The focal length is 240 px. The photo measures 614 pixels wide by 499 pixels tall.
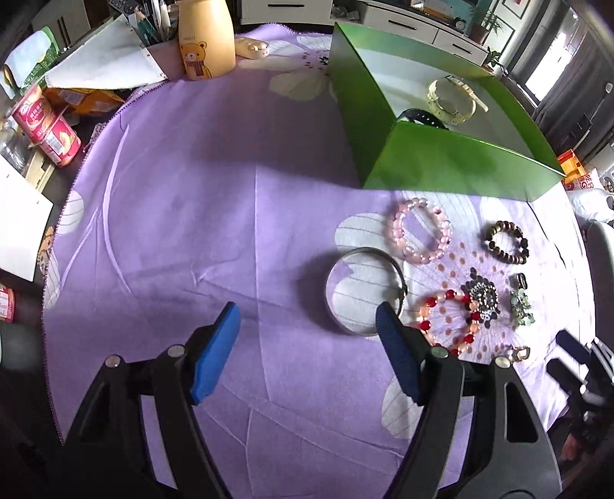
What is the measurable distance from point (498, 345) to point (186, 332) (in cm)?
24.9

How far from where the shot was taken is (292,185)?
0.571ft

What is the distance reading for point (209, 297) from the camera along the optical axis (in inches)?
5.45

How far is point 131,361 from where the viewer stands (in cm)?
11.4

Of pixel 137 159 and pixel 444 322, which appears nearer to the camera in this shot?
pixel 444 322

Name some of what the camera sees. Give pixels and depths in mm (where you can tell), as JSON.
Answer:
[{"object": "silver bangle", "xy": [365, 291]}, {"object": "red bead bracelet", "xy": [453, 322]}, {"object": "cream bracelet", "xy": [453, 100]}, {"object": "dark band", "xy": [422, 116]}, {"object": "green box", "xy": [460, 169], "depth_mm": 152}, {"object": "brown bead bracelet", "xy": [506, 241]}]

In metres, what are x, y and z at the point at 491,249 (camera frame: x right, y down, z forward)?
(0.176, 0.006, 0.175)

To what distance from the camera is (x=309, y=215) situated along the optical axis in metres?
0.17

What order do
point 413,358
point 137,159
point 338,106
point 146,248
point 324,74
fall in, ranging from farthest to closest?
1. point 324,74
2. point 338,106
3. point 137,159
4. point 146,248
5. point 413,358

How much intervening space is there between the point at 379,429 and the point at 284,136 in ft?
0.79

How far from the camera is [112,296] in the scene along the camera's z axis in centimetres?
12.8

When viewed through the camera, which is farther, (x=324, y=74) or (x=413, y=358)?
(x=324, y=74)

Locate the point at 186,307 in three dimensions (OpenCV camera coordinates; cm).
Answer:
(-7.8, 4.1, 13.4)

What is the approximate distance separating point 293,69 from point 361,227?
0.23 meters

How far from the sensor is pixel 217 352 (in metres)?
0.08

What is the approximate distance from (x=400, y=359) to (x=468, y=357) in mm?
116

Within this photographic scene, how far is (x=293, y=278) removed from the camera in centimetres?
14.9

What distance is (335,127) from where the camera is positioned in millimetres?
203
